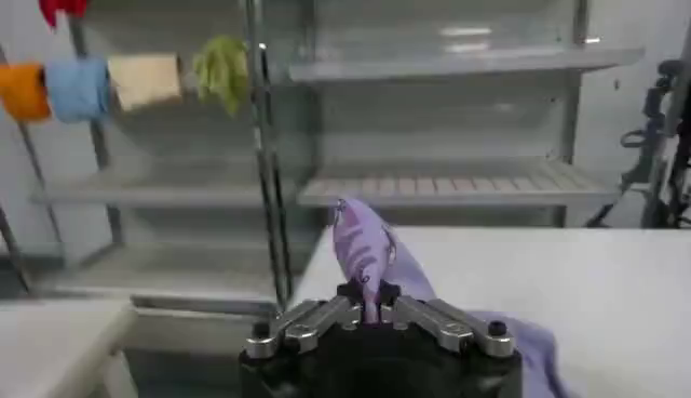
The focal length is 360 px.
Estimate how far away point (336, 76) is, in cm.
98.0
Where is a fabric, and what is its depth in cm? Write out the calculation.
Position in the image: (23, 90)
Endpoints: (23, 64), (26, 121)
Apparent size = √((26 − 23)² + (121 − 64)²) = 57 px
Physical size ≈ 17.4 cm
Distance = focal length × physical size / apparent size = 360 × 17.4 / 57 = 109.9 cm
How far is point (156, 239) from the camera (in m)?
1.631
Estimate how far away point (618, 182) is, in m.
1.277
